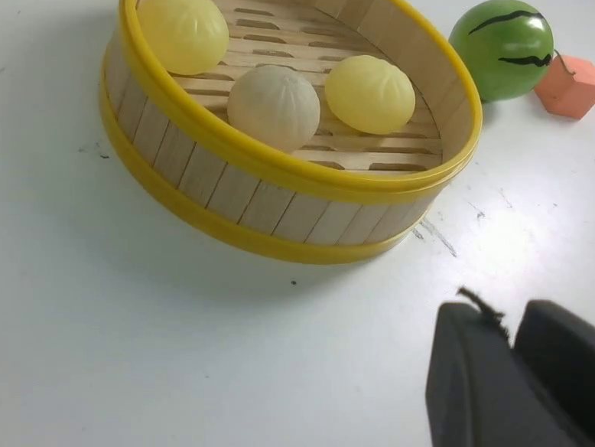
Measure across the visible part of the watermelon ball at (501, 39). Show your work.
Actual size ≈ 7.5 cm
Edge pixels: (482, 3), (530, 90)
Apparent size = √((530 − 482)² + (90 − 3)²) = 99 px
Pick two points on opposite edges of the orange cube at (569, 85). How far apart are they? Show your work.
Actual size ≈ 5.1 cm
Edge pixels: (546, 109), (592, 63)
Apparent size = √((592 − 546)² + (109 − 63)²) = 65 px
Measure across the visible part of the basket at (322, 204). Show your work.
Actual size ≈ 19.3 cm
Edge pixels: (118, 20), (446, 184)
Apparent size = √((446 − 118)² + (184 − 20)²) = 367 px
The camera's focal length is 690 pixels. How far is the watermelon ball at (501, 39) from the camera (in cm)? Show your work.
Depth = focal length × actual size ÷ apparent size = 690 × 7.5 ÷ 99 = 52.3 cm
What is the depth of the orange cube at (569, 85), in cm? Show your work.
Depth = focal length × actual size ÷ apparent size = 690 × 5.1 ÷ 65 = 54.1 cm
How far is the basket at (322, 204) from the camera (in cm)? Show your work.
Depth = focal length × actual size ÷ apparent size = 690 × 19.3 ÷ 367 = 36.3 cm
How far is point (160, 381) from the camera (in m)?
0.300
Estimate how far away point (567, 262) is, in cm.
45.6
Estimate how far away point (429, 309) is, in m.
0.383
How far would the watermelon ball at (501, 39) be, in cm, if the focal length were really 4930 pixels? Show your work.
Depth = focal length × actual size ÷ apparent size = 4930 × 7.5 ÷ 99 = 373.5 cm
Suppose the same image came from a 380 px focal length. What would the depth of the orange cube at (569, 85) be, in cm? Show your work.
Depth = focal length × actual size ÷ apparent size = 380 × 5.1 ÷ 65 = 29.8 cm
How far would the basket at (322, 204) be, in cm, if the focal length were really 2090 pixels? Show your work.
Depth = focal length × actual size ÷ apparent size = 2090 × 19.3 ÷ 367 = 109.9 cm
